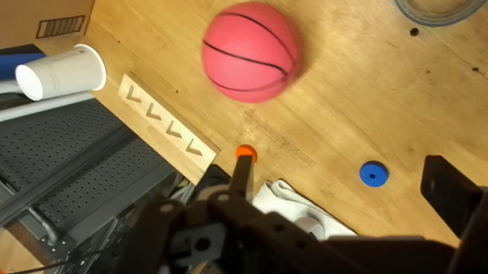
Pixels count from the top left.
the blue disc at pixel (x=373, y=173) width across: 4 centimeters
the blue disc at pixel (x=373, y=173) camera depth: 44 centimeters
